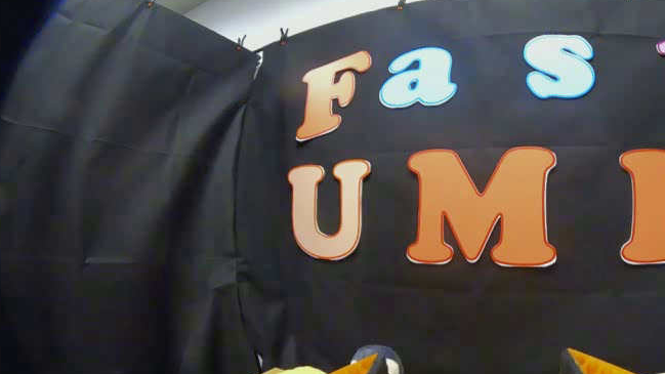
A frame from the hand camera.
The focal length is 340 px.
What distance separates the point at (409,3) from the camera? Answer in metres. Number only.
1.014
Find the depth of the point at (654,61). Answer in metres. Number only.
0.502
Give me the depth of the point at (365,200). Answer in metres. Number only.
0.922
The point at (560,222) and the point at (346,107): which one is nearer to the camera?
point at (560,222)
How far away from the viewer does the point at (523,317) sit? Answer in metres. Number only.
0.604
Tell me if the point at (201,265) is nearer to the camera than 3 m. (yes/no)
Yes.
